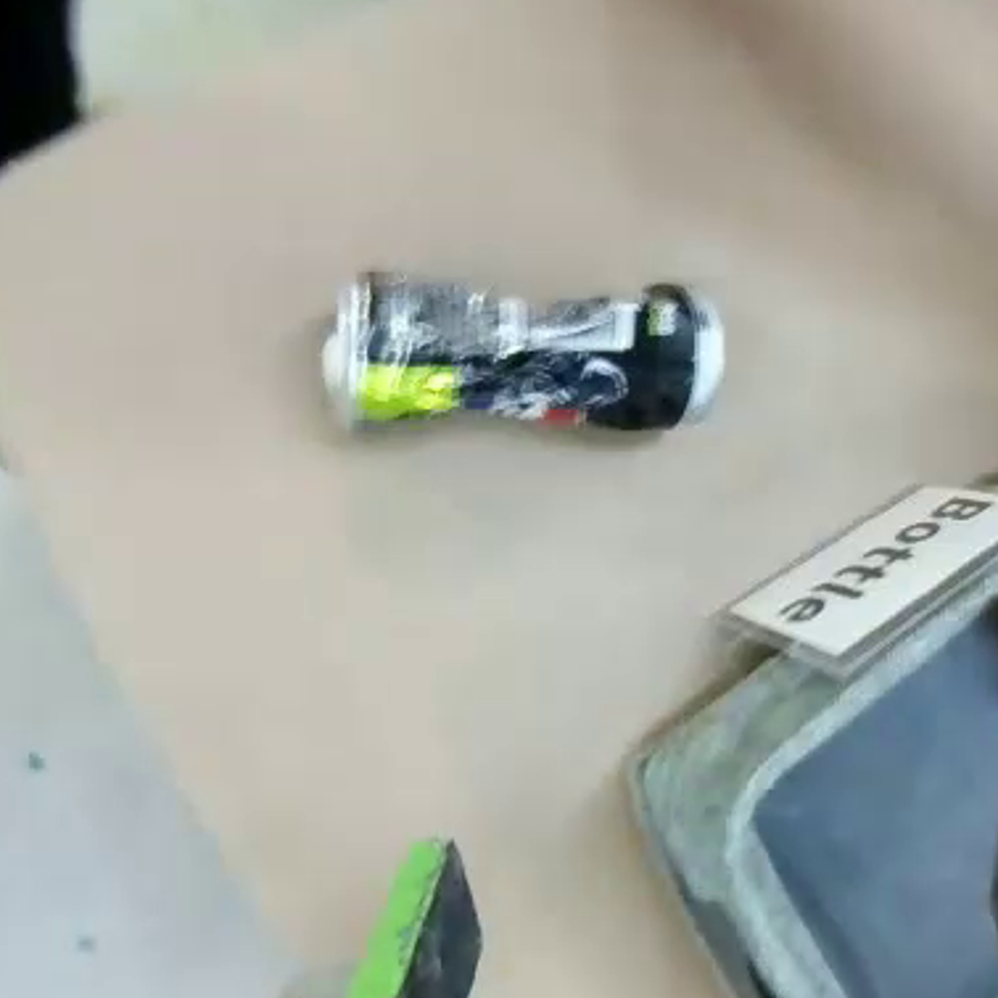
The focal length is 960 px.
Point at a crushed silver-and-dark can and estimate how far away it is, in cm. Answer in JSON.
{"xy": [418, 347], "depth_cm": 30.3}
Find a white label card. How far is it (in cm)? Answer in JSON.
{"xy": [922, 539], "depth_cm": 34.5}
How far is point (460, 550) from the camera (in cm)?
35.2
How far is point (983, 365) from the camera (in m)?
0.41
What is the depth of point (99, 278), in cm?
33.2
